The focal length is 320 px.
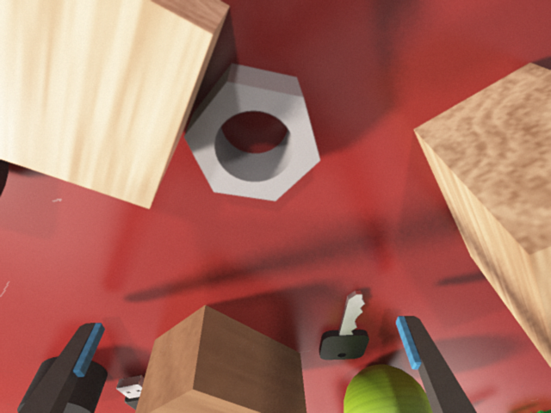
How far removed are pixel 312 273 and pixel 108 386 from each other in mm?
130

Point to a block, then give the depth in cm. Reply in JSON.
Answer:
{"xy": [220, 370], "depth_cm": 11.1}

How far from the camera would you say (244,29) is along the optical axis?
6.6 centimetres

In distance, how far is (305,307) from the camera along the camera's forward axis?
0.13 meters

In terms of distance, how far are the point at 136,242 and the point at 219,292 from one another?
0.118ft

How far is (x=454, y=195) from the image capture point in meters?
0.08

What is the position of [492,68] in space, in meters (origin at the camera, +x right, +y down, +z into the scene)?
(0.050, -0.032, 0.073)

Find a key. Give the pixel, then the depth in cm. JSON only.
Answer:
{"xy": [346, 334], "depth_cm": 13.7}

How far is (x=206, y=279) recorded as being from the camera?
11.4 centimetres

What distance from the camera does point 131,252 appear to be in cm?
10.4

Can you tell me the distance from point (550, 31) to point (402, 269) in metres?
0.08

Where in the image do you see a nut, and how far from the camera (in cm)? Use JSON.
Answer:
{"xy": [240, 164], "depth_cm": 7.8}

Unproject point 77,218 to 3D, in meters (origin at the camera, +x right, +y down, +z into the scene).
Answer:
(-0.059, 0.003, 0.095)

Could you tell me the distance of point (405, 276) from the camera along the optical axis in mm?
118

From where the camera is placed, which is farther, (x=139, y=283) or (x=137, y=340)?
(x=137, y=340)

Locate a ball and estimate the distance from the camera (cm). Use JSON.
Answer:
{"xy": [385, 392], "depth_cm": 13.6}

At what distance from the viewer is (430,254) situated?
0.365 feet

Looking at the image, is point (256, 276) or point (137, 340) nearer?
point (256, 276)

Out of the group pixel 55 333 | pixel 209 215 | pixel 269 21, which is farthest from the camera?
pixel 55 333

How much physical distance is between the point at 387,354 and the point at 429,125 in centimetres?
12.1

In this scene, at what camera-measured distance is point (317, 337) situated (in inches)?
5.60
